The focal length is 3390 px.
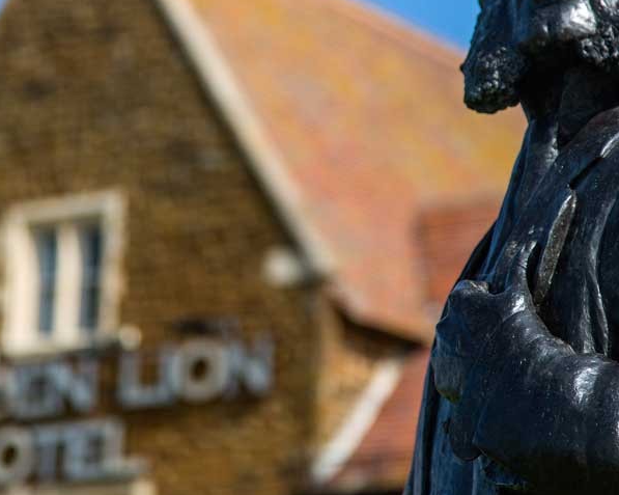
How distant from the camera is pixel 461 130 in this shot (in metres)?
37.8

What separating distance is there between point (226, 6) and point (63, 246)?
374cm

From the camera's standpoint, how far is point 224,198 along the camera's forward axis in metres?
30.5

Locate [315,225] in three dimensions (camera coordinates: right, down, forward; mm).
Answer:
(56, -196, 30465)

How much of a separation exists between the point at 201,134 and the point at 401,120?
5369 mm

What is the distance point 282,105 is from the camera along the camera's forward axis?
32664 millimetres

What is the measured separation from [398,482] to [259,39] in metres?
7.62

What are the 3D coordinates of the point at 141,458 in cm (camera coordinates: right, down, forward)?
(-148, 185, 2989)

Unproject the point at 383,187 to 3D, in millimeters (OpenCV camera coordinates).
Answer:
(724, -592, 33294)

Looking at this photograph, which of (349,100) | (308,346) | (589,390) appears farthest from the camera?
(349,100)

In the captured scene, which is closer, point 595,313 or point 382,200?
point 595,313

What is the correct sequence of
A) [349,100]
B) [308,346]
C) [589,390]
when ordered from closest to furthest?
1. [589,390]
2. [308,346]
3. [349,100]

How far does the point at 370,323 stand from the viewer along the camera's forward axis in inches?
1182

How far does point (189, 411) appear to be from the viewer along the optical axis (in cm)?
2978

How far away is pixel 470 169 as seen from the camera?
3660 centimetres

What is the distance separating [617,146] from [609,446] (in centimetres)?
63

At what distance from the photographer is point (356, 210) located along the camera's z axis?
32.0m

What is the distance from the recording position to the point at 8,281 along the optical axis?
3173cm

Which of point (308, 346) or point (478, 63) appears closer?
point (478, 63)

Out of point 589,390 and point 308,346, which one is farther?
point 308,346

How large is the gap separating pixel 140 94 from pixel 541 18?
26.7m

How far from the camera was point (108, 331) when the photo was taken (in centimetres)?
3081

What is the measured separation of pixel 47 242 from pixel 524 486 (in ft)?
91.1
